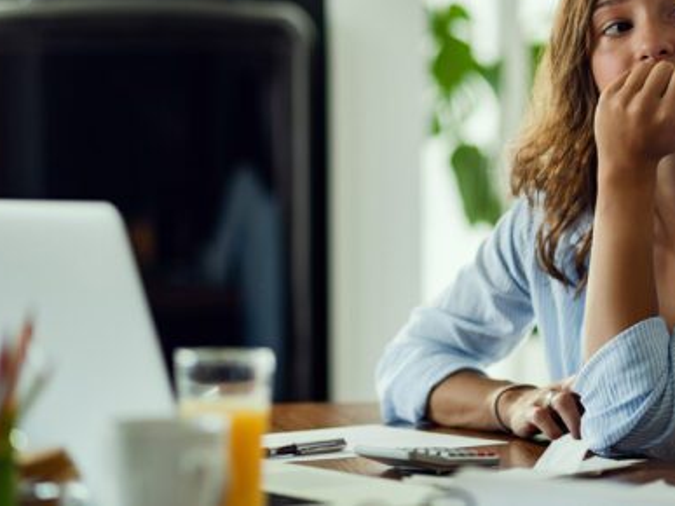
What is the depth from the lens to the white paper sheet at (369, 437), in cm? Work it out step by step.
Edge pixels: (266, 457), (505, 442)
True size across the line of sight ≈ 29.4 cm
Size in the image = √((505 − 266)² + (457 − 442)²) = 239 px
Focal length ≈ 2140 px
Distance from the camera = focal length × true size ÷ size in the image = 2140 × 29.4 ÷ 239 = 263.2 cm
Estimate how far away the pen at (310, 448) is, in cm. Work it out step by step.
Edge pixels: (264, 454), (346, 444)
True size across the line of sight ≈ 9.7 cm
Size in the image = √((346 − 264)² + (454 − 444)²) = 83 px
Distance from the camera = focal length × true size ÷ size in the image = 2140 × 9.7 ÷ 83 = 250.1 cm
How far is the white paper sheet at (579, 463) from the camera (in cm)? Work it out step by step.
Edge pixels: (536, 461), (644, 460)
True size across the line of sight ≈ 12.3 cm
Size in the image = √((644 − 536)² + (461 − 460)²) = 108 px
Distance from the camera = focal length × true size ÷ size in the image = 2140 × 12.3 ÷ 108 = 243.7 cm
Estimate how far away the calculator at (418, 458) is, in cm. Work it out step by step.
Edge pixels: (356, 454), (499, 457)
True size across the line of sight ≈ 15.8 cm
Size in the image = √((499 − 356)² + (457 − 454)²) = 143 px
Distance from the camera = focal length × true size ÷ size in the image = 2140 × 15.8 ÷ 143 = 236.4 cm
